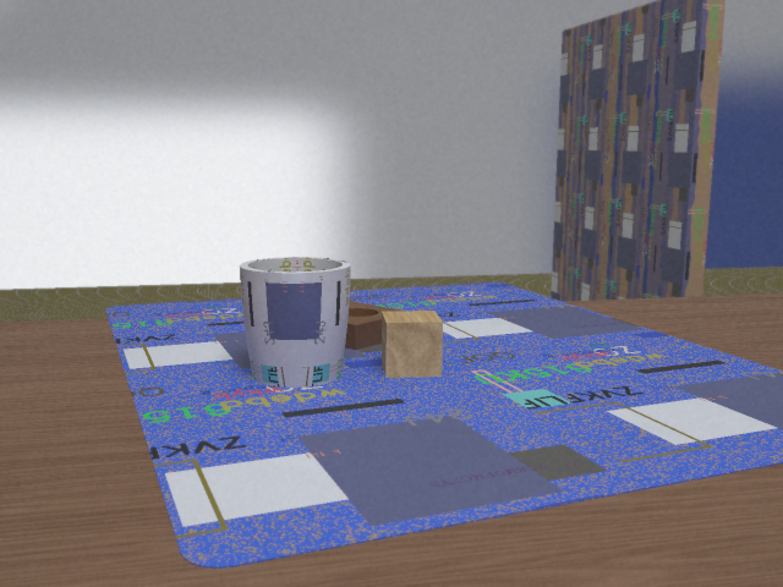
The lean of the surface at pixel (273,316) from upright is 4 degrees.
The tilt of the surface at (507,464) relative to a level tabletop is 0 degrees.
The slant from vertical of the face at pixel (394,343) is 0 degrees.
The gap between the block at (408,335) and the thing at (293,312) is 2.1 centimeters.
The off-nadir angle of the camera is 80 degrees.
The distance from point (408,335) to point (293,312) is 6.7 centimeters.
